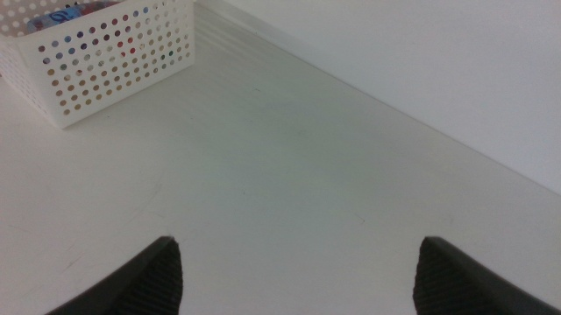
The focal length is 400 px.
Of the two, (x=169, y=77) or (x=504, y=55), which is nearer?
(x=504, y=55)

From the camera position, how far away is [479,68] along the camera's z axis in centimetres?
49.3

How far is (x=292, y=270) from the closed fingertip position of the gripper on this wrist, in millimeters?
311

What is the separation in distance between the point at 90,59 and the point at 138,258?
0.458 metres

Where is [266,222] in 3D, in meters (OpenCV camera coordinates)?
(-0.016, 0.076, 0.456)

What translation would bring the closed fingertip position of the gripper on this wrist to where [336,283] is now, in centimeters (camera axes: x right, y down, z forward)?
(5.1, 9.9, 29.1)

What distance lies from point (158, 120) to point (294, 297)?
1.035ft

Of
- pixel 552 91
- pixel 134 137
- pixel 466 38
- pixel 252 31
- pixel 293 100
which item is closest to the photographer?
pixel 552 91

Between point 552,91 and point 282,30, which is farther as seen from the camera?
point 282,30

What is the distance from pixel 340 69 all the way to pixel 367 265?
0.333 m

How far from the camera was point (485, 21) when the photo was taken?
0.459 m

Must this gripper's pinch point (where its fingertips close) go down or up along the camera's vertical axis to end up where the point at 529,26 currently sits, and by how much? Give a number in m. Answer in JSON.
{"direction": "up", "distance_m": 0.173}

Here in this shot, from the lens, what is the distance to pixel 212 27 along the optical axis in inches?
29.31

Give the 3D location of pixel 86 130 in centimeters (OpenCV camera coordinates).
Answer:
(-26.2, -3.5, 53.8)

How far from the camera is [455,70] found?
514 mm

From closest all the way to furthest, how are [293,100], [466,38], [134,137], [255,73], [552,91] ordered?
[552,91], [466,38], [134,137], [293,100], [255,73]

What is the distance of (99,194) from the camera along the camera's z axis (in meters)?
0.470

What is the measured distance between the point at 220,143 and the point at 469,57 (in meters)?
0.335

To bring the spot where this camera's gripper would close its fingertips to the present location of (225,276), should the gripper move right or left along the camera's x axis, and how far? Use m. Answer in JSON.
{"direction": "left", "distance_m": 0.063}

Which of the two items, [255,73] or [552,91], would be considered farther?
[255,73]

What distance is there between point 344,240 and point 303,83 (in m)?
0.290

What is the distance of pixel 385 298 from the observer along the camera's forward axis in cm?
40.1

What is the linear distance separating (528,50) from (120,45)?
1.608 ft

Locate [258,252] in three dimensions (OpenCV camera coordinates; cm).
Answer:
(-2.4, 10.4, 43.0)

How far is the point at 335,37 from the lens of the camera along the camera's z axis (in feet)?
2.007

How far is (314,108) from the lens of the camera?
1.963 ft

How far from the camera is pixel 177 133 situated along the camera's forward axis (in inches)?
21.54
